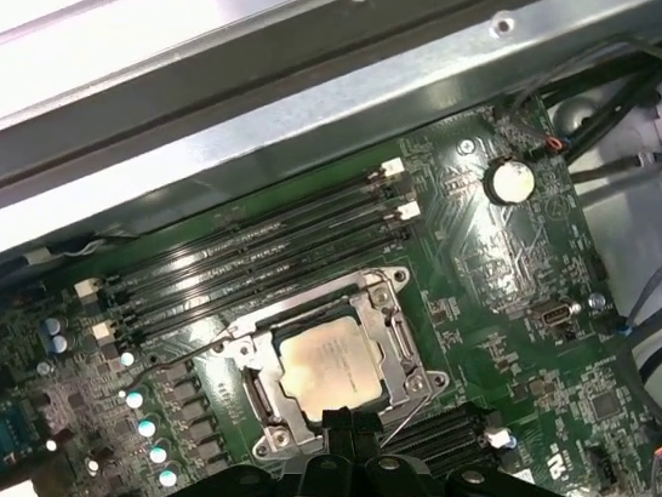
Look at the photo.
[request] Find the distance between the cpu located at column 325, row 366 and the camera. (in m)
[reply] Looks like 0.230 m.
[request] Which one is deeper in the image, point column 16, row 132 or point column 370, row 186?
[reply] It would be point column 370, row 186.
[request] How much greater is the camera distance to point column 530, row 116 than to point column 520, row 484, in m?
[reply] Point column 530, row 116 is farther by 0.132 m.
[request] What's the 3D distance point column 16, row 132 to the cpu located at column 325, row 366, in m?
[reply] That's roughly 0.176 m.
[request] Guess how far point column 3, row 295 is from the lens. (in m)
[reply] I'd say 0.229 m.
